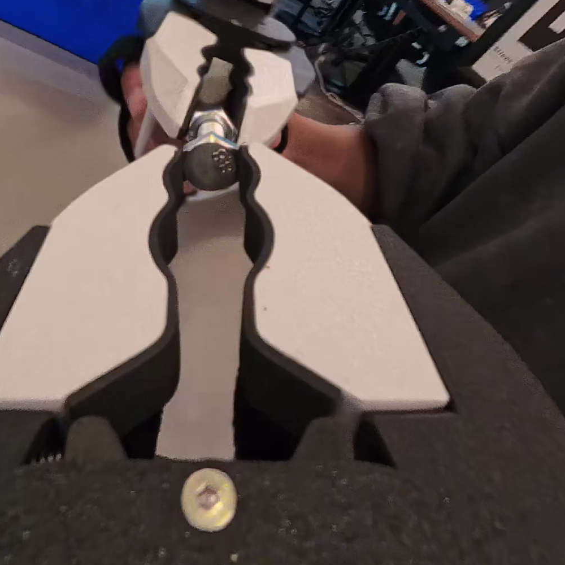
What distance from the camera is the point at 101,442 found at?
60 millimetres

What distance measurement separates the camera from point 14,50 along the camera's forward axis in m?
0.336

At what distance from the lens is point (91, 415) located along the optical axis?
0.066 meters

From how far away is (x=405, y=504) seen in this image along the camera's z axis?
0.058 meters

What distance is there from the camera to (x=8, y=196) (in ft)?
0.839

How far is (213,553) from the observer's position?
0.052 meters

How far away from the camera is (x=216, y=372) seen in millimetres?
279

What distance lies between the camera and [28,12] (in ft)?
1.129

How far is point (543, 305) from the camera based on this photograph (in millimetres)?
334
